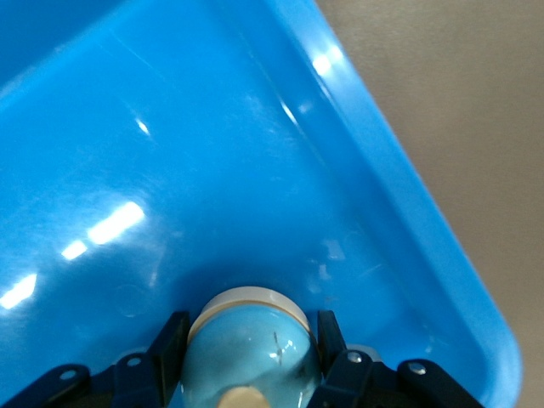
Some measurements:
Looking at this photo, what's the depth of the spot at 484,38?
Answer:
150 millimetres
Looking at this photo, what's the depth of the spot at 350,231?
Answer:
156 millimetres
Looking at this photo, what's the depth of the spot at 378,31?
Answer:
149 millimetres
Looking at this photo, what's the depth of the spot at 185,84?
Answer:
146 millimetres
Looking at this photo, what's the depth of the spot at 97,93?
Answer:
145 millimetres
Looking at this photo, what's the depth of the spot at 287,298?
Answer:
153 millimetres
